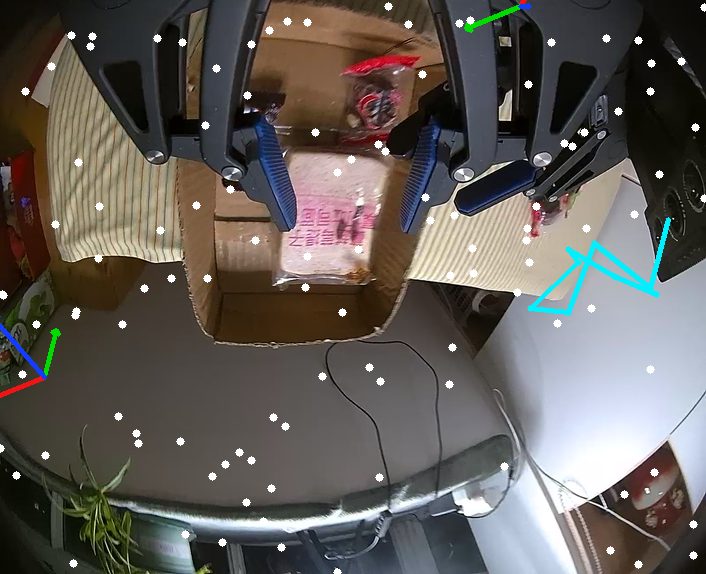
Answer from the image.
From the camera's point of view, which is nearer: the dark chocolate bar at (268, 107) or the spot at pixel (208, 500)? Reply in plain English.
The dark chocolate bar at (268, 107) is in front.

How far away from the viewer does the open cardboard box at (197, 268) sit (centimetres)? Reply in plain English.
Depth: 19 centimetres.

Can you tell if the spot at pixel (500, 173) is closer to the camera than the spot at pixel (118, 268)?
Yes.

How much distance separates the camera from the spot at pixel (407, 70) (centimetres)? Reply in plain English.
It's roughly 17 centimetres from the lens.

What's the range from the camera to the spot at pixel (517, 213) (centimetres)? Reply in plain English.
I'd say 29 centimetres.

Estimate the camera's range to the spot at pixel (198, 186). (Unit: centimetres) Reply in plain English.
17 centimetres or so.

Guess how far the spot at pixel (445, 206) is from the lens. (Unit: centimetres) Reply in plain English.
Estimated at 27 centimetres.

